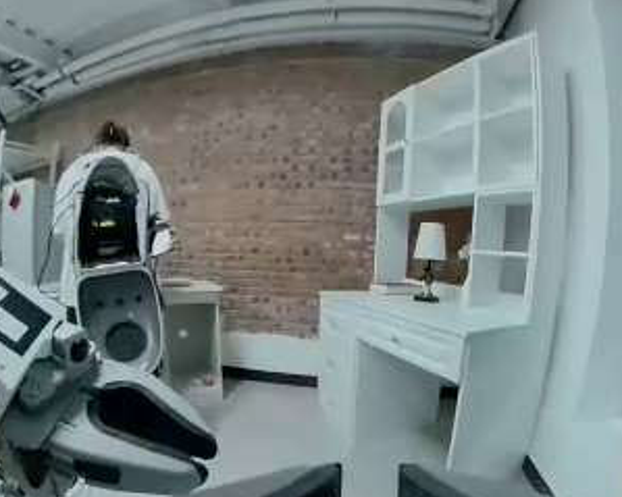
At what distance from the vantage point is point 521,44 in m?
1.009

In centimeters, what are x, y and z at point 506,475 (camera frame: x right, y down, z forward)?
(80.6, 94.1, 94.2)

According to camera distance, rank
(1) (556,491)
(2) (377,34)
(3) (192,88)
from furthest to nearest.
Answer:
(3) (192,88)
(2) (377,34)
(1) (556,491)

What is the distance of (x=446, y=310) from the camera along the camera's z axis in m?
1.144

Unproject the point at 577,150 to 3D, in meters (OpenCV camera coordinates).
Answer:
(1.011, -0.434, 0.976)

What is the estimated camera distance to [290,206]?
2.184 m

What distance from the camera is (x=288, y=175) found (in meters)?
2.194

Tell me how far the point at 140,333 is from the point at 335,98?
6.077 feet

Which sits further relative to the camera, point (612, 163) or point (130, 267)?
point (130, 267)

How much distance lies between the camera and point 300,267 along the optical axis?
2.155 m

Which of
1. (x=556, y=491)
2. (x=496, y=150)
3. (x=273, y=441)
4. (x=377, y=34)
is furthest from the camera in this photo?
(x=377, y=34)

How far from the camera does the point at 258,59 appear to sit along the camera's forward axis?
2282 mm

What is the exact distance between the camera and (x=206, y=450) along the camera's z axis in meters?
0.198

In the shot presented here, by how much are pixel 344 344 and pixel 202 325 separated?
0.974 metres

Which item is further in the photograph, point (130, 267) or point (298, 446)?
point (298, 446)

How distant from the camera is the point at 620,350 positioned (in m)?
0.729

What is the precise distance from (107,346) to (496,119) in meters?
1.747

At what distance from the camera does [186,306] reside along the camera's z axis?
1.943 meters

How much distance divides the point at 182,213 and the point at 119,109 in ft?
3.962

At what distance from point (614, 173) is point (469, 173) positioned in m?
0.737

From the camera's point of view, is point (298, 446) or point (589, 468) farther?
point (298, 446)

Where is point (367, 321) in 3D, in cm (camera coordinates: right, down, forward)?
(22.4, 29.2, 123.6)

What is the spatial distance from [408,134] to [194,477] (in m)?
1.691
